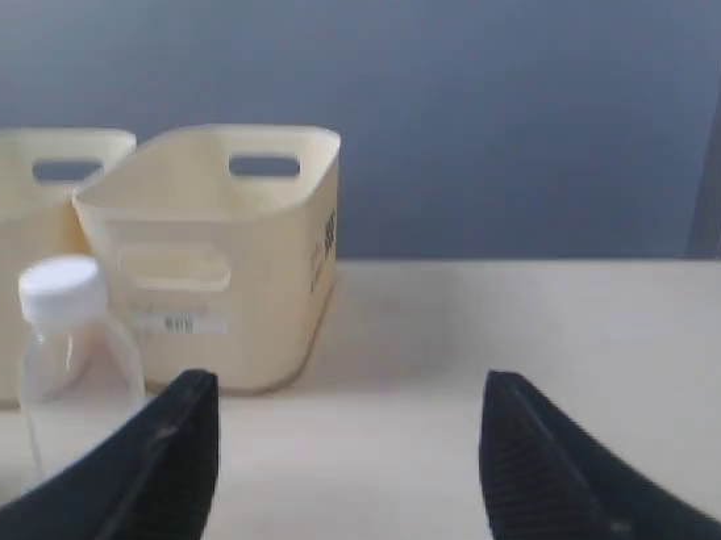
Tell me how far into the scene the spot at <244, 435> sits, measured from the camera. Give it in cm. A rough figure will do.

About 46 cm.

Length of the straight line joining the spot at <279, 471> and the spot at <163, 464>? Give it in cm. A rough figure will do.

About 35 cm.

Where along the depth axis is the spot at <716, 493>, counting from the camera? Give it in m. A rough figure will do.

About 0.39 m.

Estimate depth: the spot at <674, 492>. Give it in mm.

About 397 mm.

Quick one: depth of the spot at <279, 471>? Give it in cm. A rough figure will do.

About 42 cm.

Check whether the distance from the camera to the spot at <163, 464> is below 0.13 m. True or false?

True.

